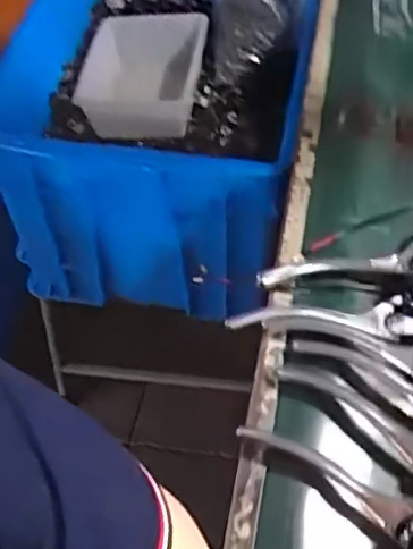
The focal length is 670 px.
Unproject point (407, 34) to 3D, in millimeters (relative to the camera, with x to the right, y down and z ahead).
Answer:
(259, -305, 896)

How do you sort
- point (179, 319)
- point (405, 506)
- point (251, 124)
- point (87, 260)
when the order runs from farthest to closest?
point (179, 319)
point (251, 124)
point (87, 260)
point (405, 506)

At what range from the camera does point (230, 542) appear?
448 mm

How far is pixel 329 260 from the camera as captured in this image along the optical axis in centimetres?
57.6

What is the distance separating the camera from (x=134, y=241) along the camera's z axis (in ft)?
2.79

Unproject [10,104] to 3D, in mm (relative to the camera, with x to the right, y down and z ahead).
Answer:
(-237, -204, 848)

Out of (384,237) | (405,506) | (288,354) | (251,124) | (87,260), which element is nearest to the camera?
(405,506)

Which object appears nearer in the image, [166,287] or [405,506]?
[405,506]

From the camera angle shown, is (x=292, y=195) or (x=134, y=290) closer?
(x=292, y=195)

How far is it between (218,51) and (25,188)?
34.7cm

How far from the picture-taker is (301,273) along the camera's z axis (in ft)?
1.88

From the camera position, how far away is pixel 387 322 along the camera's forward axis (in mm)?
528

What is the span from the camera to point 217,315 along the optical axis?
915mm

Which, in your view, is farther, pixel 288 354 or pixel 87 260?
pixel 87 260

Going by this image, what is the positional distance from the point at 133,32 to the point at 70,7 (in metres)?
0.16

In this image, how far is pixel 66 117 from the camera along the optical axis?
0.99 metres

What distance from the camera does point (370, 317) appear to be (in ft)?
1.74

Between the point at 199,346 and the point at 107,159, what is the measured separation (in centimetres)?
52.7

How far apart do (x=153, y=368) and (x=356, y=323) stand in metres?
0.79

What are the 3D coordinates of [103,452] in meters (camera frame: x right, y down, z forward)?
(-0.049, 0.085, 0.313)

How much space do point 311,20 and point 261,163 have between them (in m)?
0.27

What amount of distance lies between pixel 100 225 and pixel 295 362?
15.94 inches

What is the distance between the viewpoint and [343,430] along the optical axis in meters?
0.49
